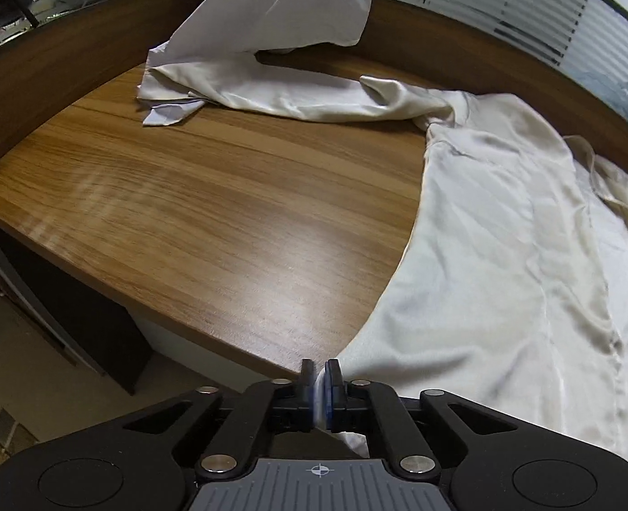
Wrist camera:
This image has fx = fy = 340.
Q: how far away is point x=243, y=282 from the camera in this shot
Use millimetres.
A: Its depth is about 217 mm.
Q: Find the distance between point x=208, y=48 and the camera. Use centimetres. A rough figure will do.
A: It's roughly 37 cm from the lens.
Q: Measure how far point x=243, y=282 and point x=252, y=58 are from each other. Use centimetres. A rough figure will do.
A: Just about 38 cm.
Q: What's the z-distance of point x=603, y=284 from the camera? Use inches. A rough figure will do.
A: Approximately 11 in.
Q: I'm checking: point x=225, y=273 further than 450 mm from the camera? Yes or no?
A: No.
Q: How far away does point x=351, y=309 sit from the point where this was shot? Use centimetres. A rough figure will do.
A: That's 22 cm.
